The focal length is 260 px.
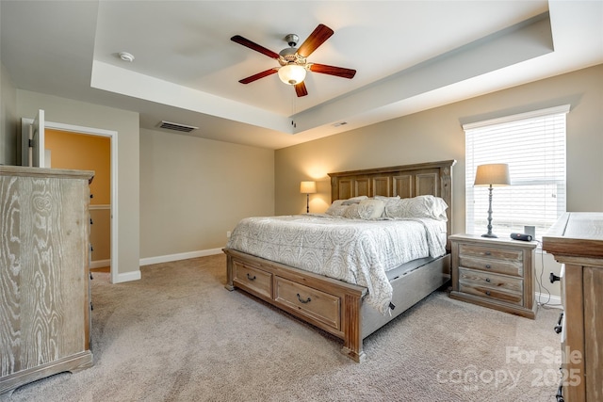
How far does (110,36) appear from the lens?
2.47 m

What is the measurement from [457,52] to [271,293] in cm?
322

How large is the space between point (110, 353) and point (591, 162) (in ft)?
14.9

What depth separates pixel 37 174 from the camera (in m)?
1.62

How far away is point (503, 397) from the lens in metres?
1.47

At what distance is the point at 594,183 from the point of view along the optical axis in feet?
8.16

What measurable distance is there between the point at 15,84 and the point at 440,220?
5118 mm

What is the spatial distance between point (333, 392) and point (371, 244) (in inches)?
38.6

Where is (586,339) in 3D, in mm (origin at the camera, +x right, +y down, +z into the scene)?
(651, 317, 587)

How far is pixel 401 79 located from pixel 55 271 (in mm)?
3872

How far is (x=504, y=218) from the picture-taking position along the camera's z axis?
3.05 meters

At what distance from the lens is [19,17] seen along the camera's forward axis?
1862mm

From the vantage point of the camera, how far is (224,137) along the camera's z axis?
5.14 m

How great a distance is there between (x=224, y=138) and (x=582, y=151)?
5163mm

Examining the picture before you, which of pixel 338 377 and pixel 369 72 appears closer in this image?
pixel 338 377

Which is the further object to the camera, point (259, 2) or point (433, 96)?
point (433, 96)

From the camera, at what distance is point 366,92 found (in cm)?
369

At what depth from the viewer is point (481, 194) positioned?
3262 mm

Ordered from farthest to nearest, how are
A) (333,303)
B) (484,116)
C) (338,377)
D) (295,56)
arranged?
(484,116)
(295,56)
(333,303)
(338,377)

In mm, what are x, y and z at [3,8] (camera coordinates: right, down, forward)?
(-2068, -1333, 1782)

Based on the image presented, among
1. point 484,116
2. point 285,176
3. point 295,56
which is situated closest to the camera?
point 295,56

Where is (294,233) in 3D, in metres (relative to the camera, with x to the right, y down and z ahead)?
(-0.07, 0.31, 2.46)

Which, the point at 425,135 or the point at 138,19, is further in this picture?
the point at 425,135
